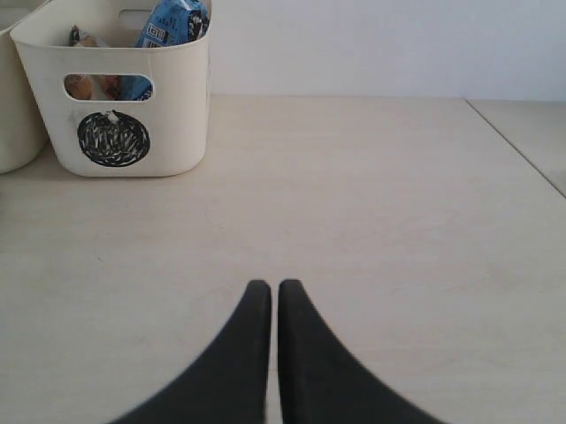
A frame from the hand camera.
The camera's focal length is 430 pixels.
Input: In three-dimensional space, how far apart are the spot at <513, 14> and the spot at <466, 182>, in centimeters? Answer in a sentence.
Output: The distance of the spot at <513, 14> from the spot at <466, 182> is about 28.8 centimeters.
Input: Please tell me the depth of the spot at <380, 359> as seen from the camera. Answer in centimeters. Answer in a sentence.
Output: Measured from the camera, the spot at <380, 359> is 30.8 centimeters away.
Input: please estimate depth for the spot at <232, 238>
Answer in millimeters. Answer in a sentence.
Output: The camera sees the spot at <232, 238> at a depth of 404 millimeters.
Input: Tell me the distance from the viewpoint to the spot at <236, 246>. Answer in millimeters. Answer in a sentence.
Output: Measured from the camera, the spot at <236, 246> is 394 millimeters away.
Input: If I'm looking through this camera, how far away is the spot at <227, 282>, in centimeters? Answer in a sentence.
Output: Relative to the camera, the spot at <227, 282> sits at a depth of 35.9 centimeters.
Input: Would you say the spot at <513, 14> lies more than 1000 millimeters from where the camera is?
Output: No
